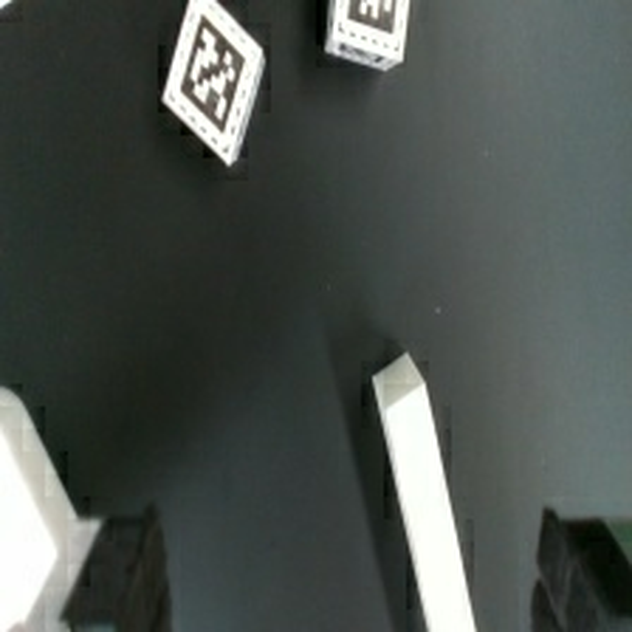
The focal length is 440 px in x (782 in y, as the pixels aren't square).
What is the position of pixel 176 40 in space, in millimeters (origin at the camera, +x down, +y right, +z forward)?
(-71, -68, 211)

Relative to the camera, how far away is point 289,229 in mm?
226

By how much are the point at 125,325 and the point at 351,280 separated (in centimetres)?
11.5

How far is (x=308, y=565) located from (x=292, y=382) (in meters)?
0.06

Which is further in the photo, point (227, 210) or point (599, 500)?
point (599, 500)

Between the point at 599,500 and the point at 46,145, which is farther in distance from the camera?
the point at 599,500

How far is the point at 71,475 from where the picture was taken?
0.759ft

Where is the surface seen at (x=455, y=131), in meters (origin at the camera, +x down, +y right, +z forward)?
(-0.052, 0.069, 0.228)

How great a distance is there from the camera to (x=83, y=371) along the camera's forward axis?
8.87 inches

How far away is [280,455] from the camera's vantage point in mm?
240

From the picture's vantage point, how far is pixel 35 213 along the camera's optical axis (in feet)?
0.70

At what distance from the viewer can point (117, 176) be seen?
0.22 meters

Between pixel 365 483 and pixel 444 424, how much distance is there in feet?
0.16

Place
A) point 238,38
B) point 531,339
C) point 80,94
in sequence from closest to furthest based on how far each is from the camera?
point 238,38 → point 80,94 → point 531,339

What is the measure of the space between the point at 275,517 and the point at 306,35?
0.469 ft

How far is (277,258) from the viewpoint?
0.746 ft

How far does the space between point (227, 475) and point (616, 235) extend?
0.22m

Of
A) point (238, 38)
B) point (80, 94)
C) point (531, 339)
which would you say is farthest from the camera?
point (531, 339)

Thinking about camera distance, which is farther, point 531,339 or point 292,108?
point 531,339

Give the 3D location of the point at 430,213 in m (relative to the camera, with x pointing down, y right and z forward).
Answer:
(-0.029, 0.057, 0.232)

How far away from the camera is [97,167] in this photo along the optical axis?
0.703 ft

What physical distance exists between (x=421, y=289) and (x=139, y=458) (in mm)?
156

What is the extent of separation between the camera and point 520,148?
9.14 inches
